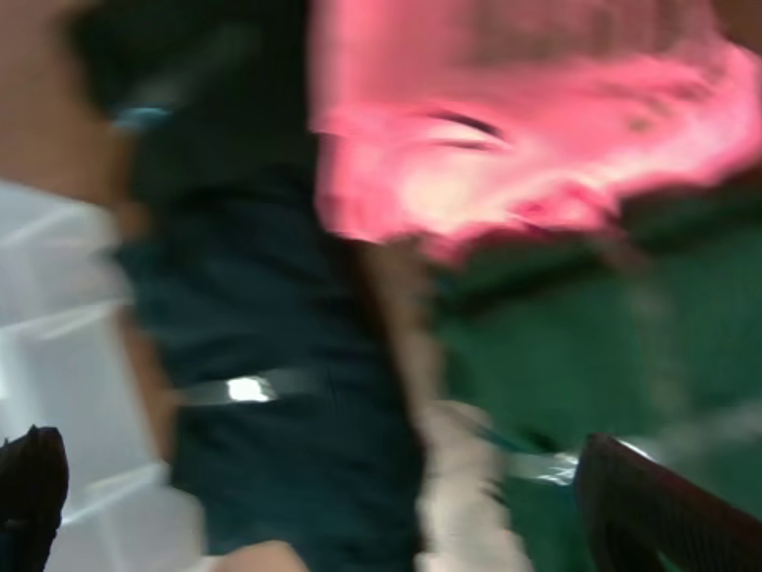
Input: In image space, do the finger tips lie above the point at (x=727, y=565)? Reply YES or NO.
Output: YES
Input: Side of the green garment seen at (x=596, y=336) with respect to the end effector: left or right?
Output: right
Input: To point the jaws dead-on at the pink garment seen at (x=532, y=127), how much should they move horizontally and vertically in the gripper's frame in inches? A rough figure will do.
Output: right 3 inches, then up 2 inches
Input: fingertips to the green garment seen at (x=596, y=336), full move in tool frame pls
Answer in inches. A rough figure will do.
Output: right 4 inches, then down 1 inch, then forward 4 inches
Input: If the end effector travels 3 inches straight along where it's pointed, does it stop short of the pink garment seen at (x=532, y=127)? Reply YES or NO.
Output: YES
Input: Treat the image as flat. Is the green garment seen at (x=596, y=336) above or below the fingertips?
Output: above
